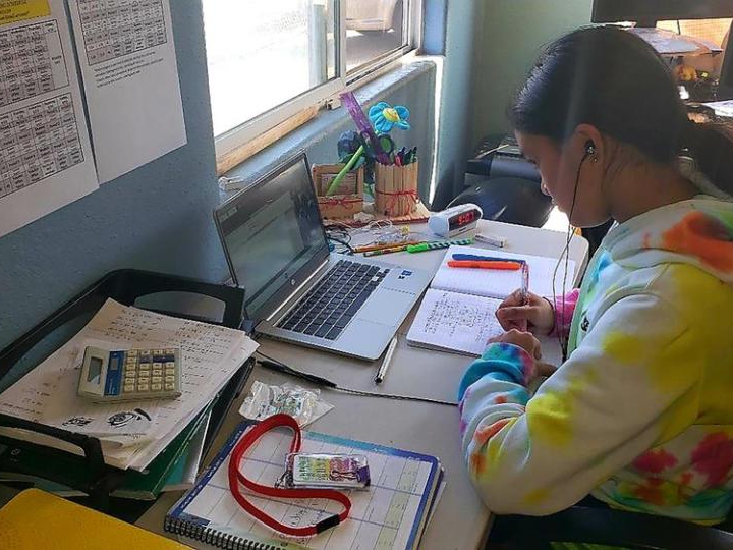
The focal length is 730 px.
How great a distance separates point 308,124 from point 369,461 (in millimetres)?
1181

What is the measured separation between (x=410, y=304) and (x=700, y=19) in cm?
215

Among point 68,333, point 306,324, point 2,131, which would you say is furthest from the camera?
point 306,324

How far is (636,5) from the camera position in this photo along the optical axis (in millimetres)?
2686

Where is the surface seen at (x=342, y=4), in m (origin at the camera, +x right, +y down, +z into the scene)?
(-0.07, -0.75, 2.02)

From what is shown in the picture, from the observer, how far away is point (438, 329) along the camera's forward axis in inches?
48.4

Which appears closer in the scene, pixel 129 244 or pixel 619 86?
pixel 619 86

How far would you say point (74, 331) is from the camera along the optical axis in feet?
3.32

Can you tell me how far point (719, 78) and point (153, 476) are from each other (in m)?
2.91

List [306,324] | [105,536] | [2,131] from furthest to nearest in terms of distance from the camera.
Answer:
[306,324], [2,131], [105,536]

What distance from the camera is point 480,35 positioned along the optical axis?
3.25m

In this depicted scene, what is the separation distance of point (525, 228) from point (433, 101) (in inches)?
48.0

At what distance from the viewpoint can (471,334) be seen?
1.22m

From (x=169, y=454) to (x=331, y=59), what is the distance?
145 centimetres

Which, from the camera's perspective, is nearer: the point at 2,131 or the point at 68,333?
the point at 2,131

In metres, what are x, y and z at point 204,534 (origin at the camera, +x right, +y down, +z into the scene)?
(-0.18, 0.29, 0.81)

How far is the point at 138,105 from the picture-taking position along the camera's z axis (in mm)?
1077

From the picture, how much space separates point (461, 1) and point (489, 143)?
64 cm

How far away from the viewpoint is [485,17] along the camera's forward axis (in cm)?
326

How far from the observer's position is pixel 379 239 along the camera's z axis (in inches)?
62.1

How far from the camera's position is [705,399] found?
889 millimetres

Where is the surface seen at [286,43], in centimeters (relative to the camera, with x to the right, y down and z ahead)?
(-21, -61, 190)

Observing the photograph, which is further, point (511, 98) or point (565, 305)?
point (565, 305)
